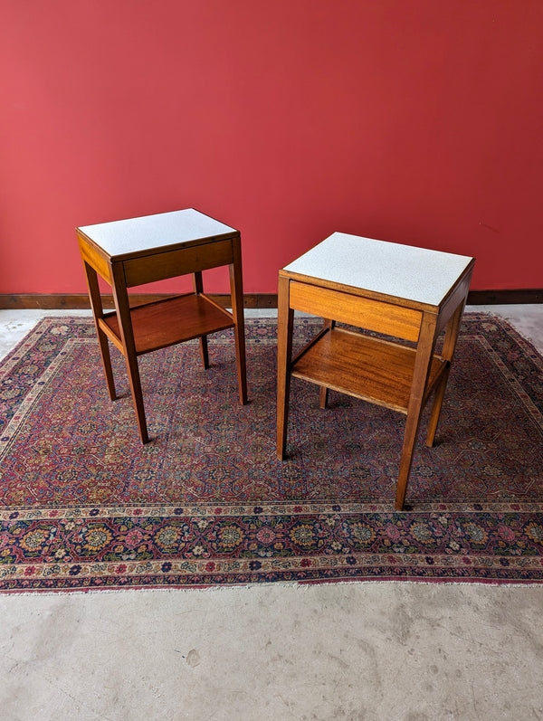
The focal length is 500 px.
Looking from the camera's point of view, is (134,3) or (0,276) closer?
(134,3)

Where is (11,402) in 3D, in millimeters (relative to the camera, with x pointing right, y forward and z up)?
(-1202, 2324, -192)

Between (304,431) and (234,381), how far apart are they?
0.50 m

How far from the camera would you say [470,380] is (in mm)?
2457

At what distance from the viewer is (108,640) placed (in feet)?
4.57

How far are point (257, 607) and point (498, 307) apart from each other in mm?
2460

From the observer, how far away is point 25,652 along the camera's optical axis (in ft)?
4.50

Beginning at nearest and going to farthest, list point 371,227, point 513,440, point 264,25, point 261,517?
point 261,517, point 513,440, point 264,25, point 371,227

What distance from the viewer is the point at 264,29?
8.04 ft

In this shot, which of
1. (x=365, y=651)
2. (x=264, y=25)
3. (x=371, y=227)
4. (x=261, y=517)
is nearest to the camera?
(x=365, y=651)

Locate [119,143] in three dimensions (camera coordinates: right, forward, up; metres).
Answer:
(-0.83, 2.72, 1.18)

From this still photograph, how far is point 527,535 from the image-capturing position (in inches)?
66.0

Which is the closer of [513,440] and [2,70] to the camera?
[513,440]

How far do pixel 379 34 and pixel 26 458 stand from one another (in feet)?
8.27

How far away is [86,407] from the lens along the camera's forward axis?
2285 mm

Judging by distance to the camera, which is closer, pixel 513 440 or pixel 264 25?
pixel 513 440

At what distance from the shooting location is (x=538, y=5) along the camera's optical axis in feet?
7.89

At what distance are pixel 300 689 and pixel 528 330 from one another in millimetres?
2366

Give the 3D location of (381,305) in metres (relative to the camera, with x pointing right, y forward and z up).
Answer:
(0.32, 1.45, 0.16)

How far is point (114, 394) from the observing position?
2322 mm

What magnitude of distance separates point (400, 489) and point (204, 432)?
2.76ft

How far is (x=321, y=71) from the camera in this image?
8.34 ft

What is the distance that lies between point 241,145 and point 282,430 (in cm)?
167
